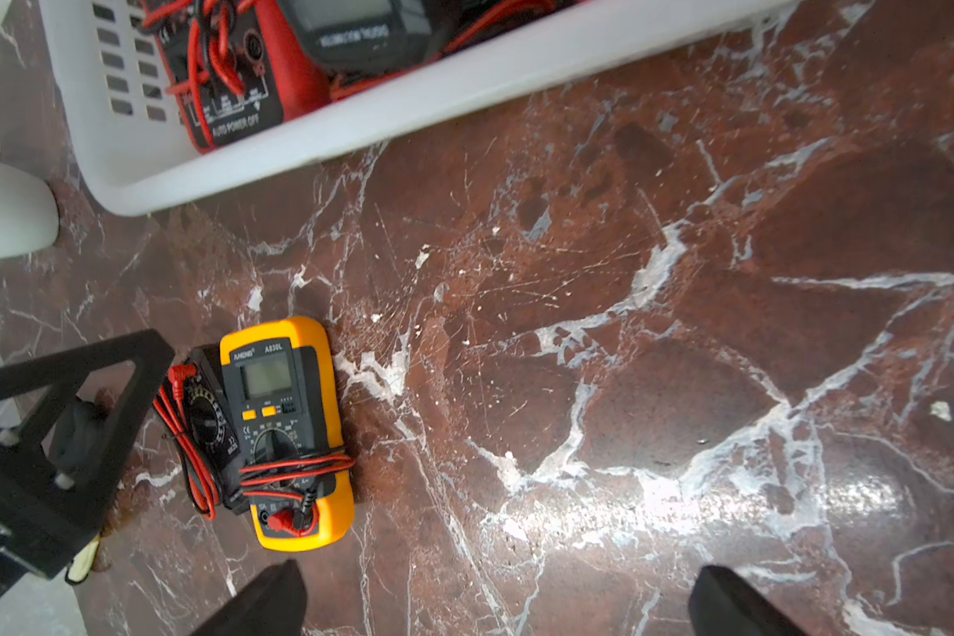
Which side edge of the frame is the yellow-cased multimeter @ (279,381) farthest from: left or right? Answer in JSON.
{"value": "right"}
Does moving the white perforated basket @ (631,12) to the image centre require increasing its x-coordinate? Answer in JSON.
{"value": "no"}
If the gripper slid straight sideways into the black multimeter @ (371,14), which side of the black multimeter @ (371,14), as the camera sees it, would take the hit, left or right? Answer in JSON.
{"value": "right"}
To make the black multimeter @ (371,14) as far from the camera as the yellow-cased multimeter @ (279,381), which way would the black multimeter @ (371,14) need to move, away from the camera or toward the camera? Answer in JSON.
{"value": "away from the camera"}
